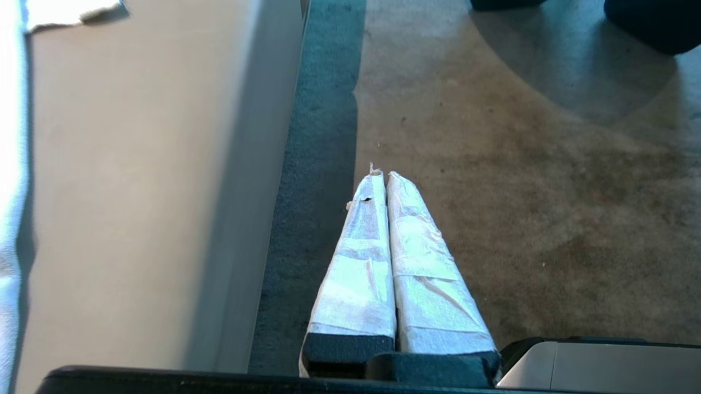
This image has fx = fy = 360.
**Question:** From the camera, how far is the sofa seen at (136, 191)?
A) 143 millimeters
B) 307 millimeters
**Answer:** B)

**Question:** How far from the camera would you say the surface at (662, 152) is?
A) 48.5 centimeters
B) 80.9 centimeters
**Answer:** B)

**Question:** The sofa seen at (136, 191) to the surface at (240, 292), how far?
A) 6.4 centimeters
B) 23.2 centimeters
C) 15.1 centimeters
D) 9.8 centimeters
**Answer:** C)

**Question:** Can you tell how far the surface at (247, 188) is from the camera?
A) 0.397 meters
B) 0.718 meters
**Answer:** A)

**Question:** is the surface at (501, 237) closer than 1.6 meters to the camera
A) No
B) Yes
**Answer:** B)

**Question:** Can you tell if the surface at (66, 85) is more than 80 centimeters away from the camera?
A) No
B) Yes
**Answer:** A)

